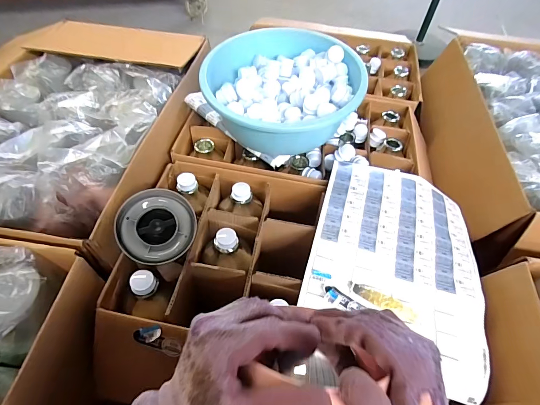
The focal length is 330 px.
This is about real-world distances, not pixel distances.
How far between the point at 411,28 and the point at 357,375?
2020mm

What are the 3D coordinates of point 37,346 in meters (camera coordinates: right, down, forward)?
(-0.312, 0.193, 0.439)

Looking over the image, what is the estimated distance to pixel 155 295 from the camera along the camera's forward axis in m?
0.577

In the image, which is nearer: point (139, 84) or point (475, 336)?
point (475, 336)

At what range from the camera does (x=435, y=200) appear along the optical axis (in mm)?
714

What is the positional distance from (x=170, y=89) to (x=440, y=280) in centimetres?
73.0

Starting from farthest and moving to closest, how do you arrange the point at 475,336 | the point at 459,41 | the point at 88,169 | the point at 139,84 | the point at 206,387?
the point at 459,41 > the point at 139,84 > the point at 88,169 > the point at 475,336 > the point at 206,387

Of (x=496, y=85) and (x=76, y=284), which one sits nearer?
(x=76, y=284)

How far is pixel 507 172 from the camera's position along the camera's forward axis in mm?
707

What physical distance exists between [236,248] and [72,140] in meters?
0.408

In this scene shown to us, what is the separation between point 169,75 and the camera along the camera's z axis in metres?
0.834

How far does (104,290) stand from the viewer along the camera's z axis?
1.798 feet

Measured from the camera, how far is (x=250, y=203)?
72.9 centimetres

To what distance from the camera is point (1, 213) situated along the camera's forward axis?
571 mm

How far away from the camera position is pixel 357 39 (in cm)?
114.5

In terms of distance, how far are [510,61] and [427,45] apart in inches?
33.60

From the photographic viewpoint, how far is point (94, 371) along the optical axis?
53.2 cm

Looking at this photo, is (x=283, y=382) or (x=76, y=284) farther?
(x=76, y=284)

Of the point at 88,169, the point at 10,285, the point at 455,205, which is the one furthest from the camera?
the point at 455,205

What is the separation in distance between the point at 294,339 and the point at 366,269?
392 mm

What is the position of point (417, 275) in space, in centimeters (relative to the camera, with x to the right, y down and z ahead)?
(26.7, 13.3, 59.2)

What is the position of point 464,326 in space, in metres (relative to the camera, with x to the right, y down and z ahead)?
(0.318, 0.202, 0.535)

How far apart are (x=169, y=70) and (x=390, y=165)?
0.611 metres
